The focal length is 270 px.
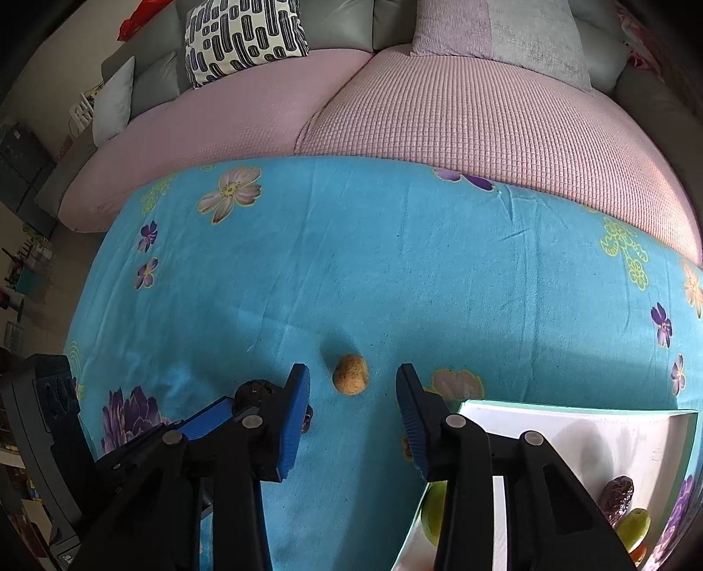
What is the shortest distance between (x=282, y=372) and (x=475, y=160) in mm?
279

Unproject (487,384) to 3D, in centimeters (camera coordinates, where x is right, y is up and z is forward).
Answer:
(9.2, -5.4, 15.7)

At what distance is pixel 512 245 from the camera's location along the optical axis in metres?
0.184

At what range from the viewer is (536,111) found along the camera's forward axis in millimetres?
233

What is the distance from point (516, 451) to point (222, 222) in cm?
29.1

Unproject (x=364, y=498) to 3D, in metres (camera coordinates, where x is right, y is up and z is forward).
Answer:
(0.009, -0.129, 0.144)

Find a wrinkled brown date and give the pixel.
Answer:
[619, 501]

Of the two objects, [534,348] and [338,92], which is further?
[338,92]

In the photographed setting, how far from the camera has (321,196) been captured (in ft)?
0.763

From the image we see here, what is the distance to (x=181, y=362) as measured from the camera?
0.665 feet

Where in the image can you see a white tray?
(615, 434)

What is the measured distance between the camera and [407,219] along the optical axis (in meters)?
0.208

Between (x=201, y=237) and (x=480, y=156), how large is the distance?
0.311 metres

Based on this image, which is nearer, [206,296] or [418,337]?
[418,337]

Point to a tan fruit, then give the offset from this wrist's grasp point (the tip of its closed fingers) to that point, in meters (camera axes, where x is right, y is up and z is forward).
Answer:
(350, 374), offset (-0.001, -0.007, 0.029)

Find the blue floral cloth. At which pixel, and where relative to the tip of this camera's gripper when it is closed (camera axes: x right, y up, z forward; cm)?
[395, 272], offset (3.2, 5.8, 6.6)

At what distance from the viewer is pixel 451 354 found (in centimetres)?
16.9

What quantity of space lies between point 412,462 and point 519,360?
0.099 m

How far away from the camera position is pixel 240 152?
0.337m

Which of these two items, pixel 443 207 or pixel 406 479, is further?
pixel 443 207

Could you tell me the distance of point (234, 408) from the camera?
0.516ft
